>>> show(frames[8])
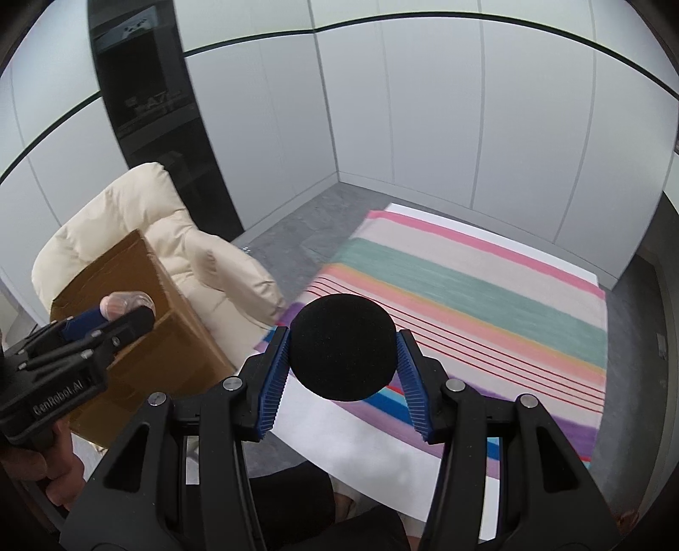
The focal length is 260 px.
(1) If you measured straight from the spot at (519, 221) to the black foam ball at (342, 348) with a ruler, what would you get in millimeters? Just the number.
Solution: 1279
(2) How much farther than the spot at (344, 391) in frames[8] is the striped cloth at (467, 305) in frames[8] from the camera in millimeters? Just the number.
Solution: 293
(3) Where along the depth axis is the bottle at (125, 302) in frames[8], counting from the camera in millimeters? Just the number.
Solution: 132
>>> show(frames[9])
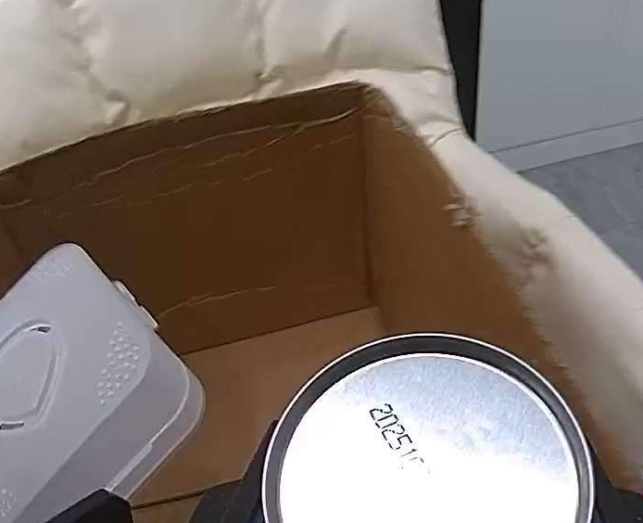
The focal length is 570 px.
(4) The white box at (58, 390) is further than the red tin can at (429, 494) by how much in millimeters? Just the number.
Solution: 52
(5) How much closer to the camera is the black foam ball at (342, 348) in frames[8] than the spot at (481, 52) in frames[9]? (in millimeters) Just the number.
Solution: 948
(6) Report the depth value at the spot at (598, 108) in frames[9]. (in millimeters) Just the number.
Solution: 1231
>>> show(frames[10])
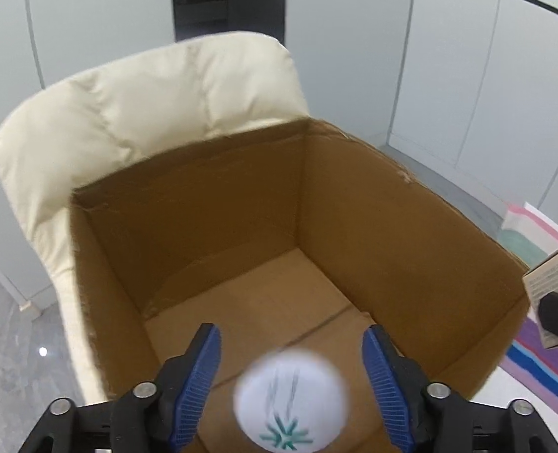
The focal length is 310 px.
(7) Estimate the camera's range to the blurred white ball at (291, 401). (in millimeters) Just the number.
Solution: 97
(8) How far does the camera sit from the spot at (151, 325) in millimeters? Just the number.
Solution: 365
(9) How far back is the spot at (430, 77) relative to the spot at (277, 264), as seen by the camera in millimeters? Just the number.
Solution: 776
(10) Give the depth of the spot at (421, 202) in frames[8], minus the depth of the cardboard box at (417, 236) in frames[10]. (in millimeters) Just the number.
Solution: 1115
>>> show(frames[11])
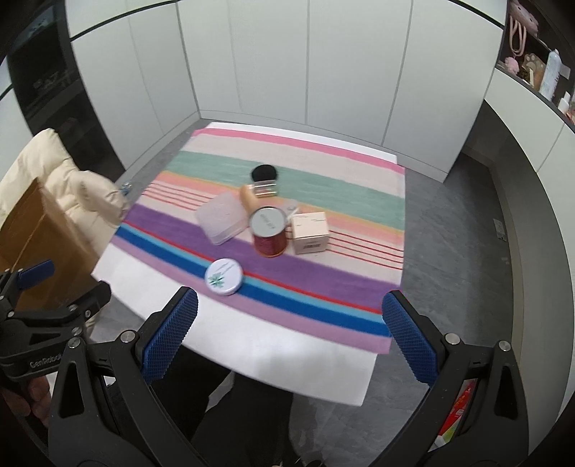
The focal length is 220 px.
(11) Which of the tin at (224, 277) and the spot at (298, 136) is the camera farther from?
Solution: spot at (298, 136)
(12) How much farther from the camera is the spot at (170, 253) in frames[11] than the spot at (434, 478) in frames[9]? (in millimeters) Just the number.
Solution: 267
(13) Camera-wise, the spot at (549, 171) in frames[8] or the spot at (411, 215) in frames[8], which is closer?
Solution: spot at (411, 215) in frames[8]
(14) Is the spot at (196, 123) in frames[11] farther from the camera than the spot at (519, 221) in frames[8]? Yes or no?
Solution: yes
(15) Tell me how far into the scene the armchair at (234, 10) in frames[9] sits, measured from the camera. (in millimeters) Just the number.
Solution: 503
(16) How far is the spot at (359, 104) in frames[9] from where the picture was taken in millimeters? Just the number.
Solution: 363
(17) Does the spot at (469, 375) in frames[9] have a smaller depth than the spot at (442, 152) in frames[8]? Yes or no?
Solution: yes
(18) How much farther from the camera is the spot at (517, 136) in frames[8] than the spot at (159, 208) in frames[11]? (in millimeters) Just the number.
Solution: 378
